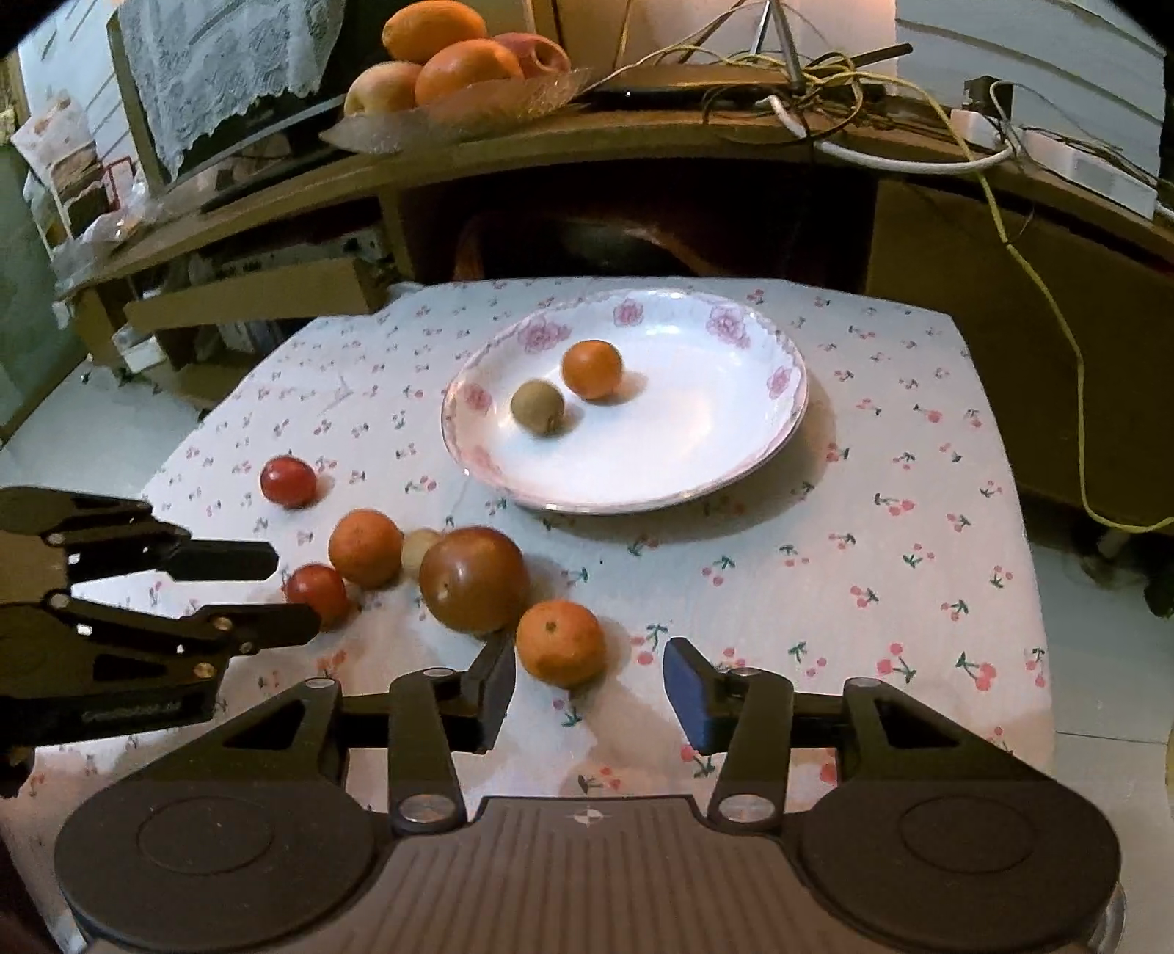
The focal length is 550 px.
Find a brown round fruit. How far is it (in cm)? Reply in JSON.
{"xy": [475, 581], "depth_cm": 19.3}
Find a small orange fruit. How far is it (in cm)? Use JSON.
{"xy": [560, 637], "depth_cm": 18.2}
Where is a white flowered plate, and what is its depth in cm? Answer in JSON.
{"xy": [711, 395], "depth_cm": 27.9}
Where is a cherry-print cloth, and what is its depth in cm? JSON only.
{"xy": [874, 551], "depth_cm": 20.7}
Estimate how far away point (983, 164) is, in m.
0.23
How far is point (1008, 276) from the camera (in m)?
0.27
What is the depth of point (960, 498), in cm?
21.5
